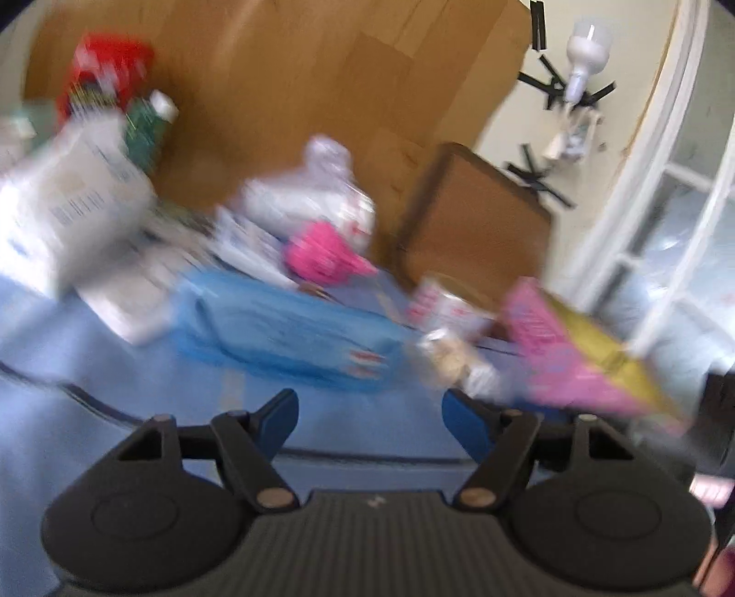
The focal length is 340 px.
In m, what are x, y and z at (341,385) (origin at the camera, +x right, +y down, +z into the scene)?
(-0.022, 0.045, 0.208)

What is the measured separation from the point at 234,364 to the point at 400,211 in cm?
38.1

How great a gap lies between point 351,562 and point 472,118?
56.1cm

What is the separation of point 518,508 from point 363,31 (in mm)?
505

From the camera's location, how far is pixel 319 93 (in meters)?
0.38

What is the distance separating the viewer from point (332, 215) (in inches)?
15.20

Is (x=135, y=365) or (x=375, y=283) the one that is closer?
(x=135, y=365)

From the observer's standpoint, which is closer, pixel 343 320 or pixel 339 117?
pixel 343 320

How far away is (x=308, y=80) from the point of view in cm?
36.7

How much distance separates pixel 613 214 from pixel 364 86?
61.8cm

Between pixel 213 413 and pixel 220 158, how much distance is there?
1.230ft

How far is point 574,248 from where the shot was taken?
699 mm

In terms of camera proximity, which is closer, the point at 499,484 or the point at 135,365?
the point at 499,484

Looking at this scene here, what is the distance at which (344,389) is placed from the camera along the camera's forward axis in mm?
209

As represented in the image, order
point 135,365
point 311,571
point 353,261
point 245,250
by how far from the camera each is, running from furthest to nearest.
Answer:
point 353,261, point 245,250, point 135,365, point 311,571

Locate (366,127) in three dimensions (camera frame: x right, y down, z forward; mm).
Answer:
(-14, -260, 429)

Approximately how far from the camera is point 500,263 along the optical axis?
572 millimetres

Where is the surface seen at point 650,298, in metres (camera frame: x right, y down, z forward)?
(0.586, -0.032, 0.559)

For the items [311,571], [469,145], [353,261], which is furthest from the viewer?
[469,145]

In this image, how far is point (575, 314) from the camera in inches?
21.32

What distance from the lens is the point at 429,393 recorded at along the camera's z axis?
249 millimetres

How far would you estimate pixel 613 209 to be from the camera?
626 mm

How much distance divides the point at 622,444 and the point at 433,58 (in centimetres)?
51.1
